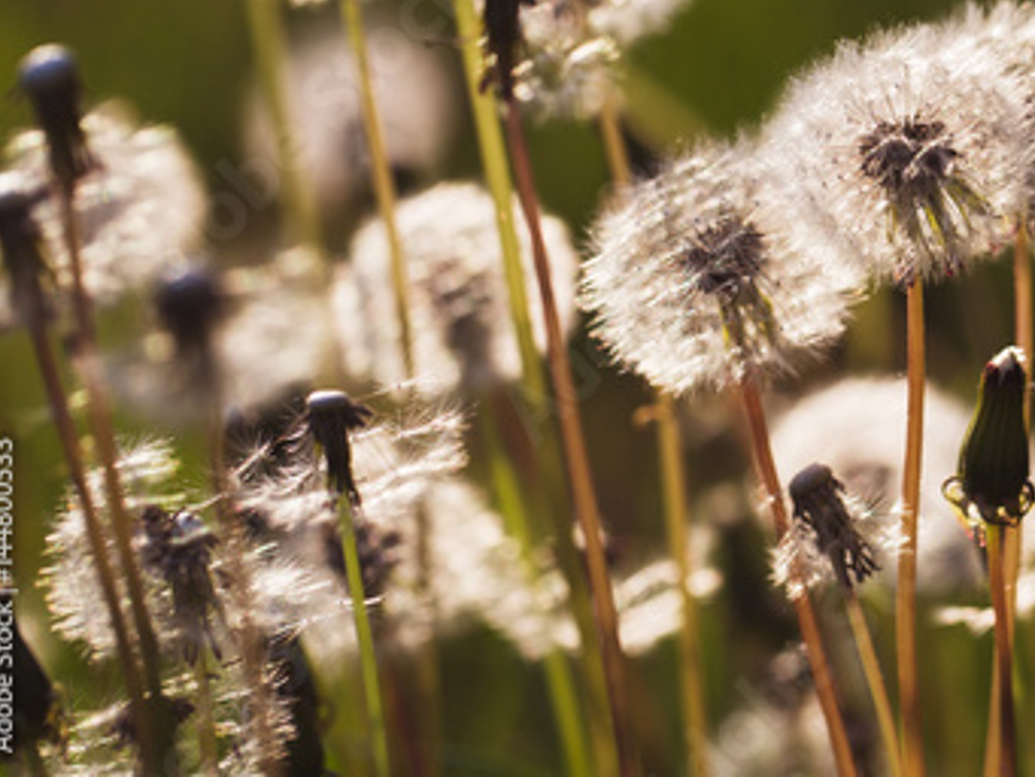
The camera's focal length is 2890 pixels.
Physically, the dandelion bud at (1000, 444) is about 27 millimeters in length.
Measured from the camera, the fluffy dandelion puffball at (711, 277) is 492 millimeters away.
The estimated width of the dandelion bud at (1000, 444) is 10 millimeters.
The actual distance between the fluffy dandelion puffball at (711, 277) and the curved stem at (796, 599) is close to 58 millimeters.
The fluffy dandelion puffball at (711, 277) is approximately 44 millimeters in width.
